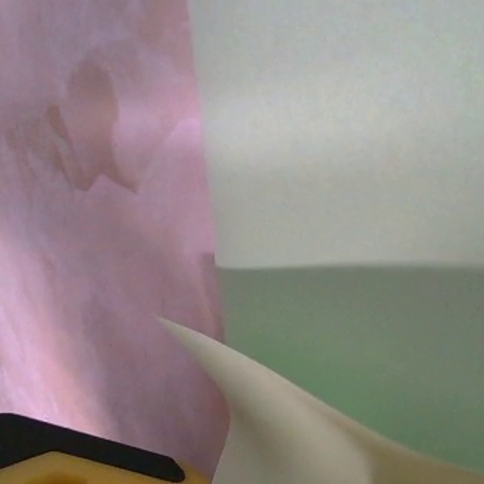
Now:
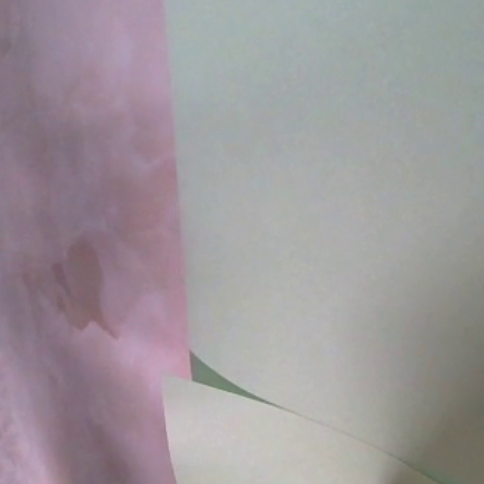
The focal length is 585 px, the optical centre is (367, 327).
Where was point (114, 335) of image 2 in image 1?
[132, 187]
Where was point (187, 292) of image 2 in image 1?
[242, 105]
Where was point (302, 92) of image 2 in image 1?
out of view
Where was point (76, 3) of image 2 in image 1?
out of view
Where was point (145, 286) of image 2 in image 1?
[179, 110]
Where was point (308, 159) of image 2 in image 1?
out of view
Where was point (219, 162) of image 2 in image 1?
out of view
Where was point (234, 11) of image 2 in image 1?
out of view
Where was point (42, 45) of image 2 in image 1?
out of view
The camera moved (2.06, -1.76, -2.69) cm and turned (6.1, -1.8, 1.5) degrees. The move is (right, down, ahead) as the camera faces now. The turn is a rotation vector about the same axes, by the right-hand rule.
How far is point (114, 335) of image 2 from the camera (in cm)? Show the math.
Match in image 1: (132, 187)
Lens distortion: small
With the camera's turn undone = (132, 187) rotated by (-6.1, 1.8, -1.5) degrees = (155, 258)
Shift in y = 258 − 335 = -77 px
Pixels from centre = 258 − 327 = -69 px
Depth = (focal length × move down − pixels from centre × move ahead) ÷ shift = (585 × (-1.76) − (-69) × (-2.69)) ÷ (-77) = (-1029.6 − 185.61) ÷ (-77) = -1215.21 ÷ (-77) = 15.8 cm
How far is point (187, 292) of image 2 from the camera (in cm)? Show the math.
Match in image 1: (242, 105)
Lens distortion: small
With the camera's turn undone = (242, 105) rotated by (-6.1, 1.8, -1.5) degrees = (260, 178)
Shift in y = 178 − 292 = -114 px
Pixels from centre = 178 − 327 = -149 px
Depth = (focal length × move down − pixels from centre × move ahead) ÷ shift = (585 × (-1.76) − (-149) × (-2.69)) ÷ (-114) = (-1029.6 − 400.81) ÷ (-114) = -1430.41 ÷ (-114) = 12.5 cm
